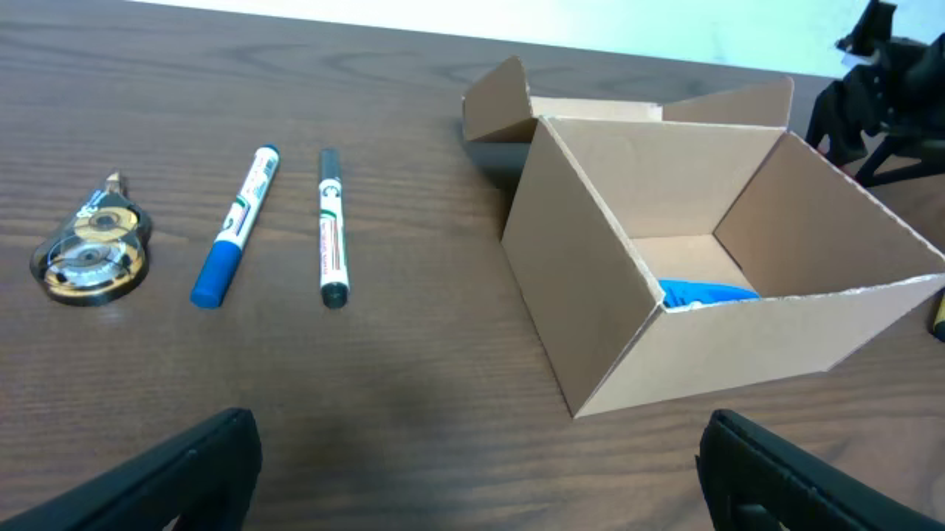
Identify whether the box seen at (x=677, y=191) is left or right of the gripper in the image.

Right.

How far to the side of the end effector does the marker seen at (x=222, y=264) lie, in cm?

Left by 13.9 centimeters.

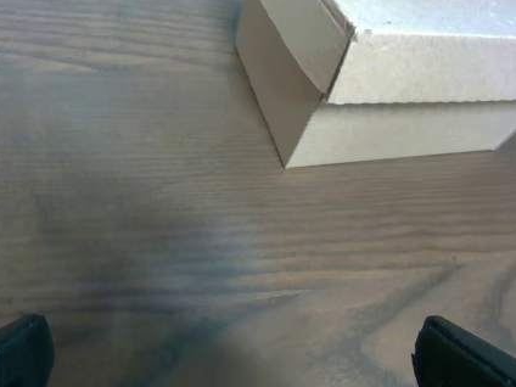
Identify whether the box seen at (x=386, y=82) is left or right of the gripper in the image.

Right.

